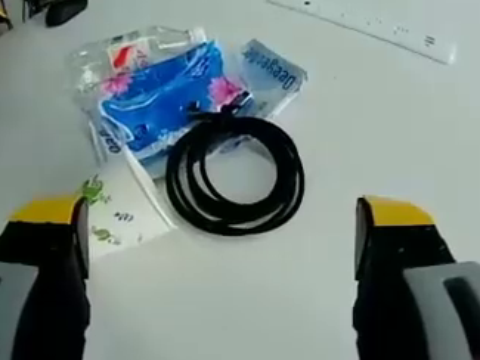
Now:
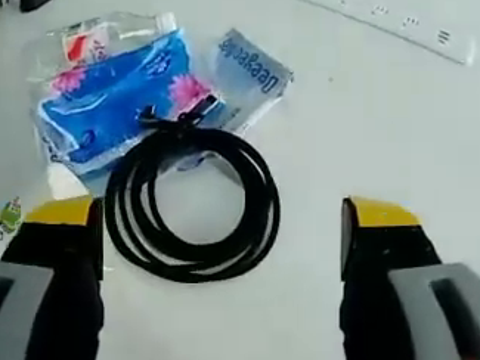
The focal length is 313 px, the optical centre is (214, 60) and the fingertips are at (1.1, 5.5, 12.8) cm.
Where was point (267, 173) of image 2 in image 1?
[294, 150]
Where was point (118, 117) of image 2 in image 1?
[166, 112]
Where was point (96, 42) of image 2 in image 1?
[139, 51]
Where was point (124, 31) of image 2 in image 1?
[162, 43]
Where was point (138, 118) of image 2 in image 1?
[184, 112]
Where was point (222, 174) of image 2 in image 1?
[256, 153]
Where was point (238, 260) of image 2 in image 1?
[273, 216]
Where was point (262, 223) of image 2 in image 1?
[291, 188]
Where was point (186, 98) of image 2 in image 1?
[222, 95]
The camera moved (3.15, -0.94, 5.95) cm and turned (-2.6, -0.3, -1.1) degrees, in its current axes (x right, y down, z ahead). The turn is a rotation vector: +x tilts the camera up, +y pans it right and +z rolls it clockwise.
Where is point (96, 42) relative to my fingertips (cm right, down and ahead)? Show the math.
Match in image 1: (139, 51)
Lens distortion: too large to triangulate
Depth ≈ 28.9 cm
Right of the camera ≈ -11.4 cm
Down from the camera ≈ -1.7 cm
From the fingertips = (right, down, depth) - fingertips = (-11.4, -1.7, 28.9) - (1.1, 5.5, 12.8) = (-12.5, -7.2, 16.1) cm
If I closed now, would that point be between the fingertips? no
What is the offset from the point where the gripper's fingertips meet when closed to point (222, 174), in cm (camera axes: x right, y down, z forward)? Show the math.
Match in image 1: (256, 153)
Lens distortion: small
Without the rotation = (256, 153) rotated by (2.6, 0.3, 1.1) degrees = (256, 139)
Parallax in y = 139 - 174 = -35 px
Pixels from centre = 139 - 60 = 79 px
Depth = (focal length * move down - pixels from centre * move ahead) / parallax = (313 * (-0.94) - 79 * 5.95) / (-35) = (-294.22 - 470.05) / (-35) = -764.27 / (-35) = 21.8 cm
Right of the camera ≈ 0.6 cm
Down from the camera ≈ 8.4 cm
From the fingertips = (right, down, depth) - fingertips = (0.6, 8.4, 21.8) - (1.1, 5.5, 12.8) = (-0.5, 2.9, 9.0) cm
If I closed now, would that point be between the fingertips? no
